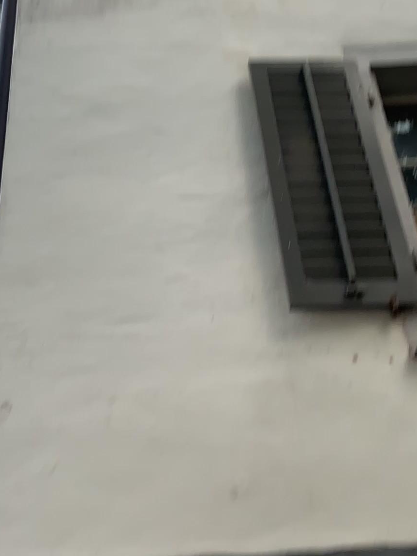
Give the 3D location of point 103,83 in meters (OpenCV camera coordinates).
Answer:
(-0.52, -0.96, 3.78)

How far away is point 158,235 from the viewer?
3.35m

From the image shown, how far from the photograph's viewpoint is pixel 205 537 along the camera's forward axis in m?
2.75

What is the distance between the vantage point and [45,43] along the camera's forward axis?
3.93 metres

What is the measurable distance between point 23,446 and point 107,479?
1.12 ft

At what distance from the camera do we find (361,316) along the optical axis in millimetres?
3128

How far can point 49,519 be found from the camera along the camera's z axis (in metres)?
2.77

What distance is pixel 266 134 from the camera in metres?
3.59

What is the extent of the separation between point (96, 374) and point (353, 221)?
4.12 ft

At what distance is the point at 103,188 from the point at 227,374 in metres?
1.05

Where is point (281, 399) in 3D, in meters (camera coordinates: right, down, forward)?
(0.28, 0.46, 2.98)

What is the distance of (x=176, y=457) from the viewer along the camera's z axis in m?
2.87

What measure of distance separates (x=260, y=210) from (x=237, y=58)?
36.1 inches

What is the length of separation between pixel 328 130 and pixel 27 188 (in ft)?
4.60

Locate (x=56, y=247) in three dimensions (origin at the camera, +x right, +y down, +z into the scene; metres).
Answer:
(-0.66, -0.13, 3.33)

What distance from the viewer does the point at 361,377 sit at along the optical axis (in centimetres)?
302

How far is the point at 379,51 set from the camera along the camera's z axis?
3.88 m

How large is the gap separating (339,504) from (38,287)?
147 centimetres
